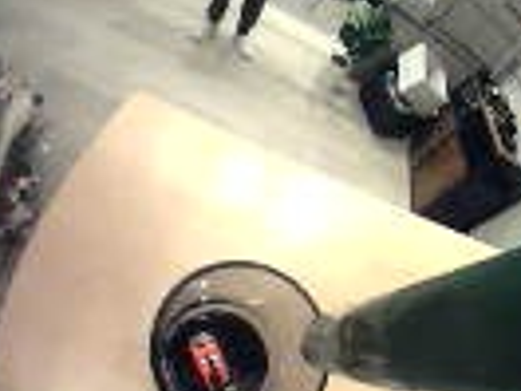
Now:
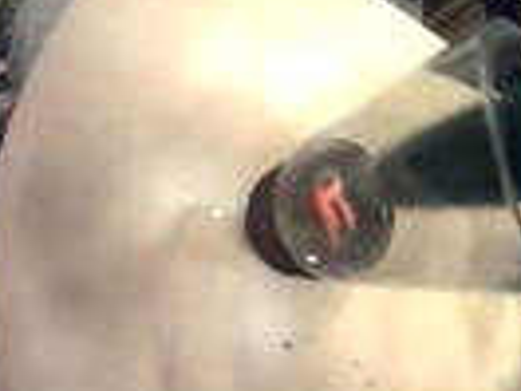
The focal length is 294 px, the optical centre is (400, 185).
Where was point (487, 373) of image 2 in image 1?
out of view
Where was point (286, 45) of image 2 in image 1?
[214, 226]
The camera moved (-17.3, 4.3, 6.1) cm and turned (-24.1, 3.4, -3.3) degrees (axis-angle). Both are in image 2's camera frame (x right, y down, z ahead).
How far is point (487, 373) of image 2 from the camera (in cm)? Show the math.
Same point in image 1: out of view, so can't triangulate
Estimated depth ≈ 44.2 cm
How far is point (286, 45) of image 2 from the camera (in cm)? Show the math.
Same point in image 1: (214, 226)
Lens distortion: too large to triangulate
Estimated depth ≈ 31.2 cm
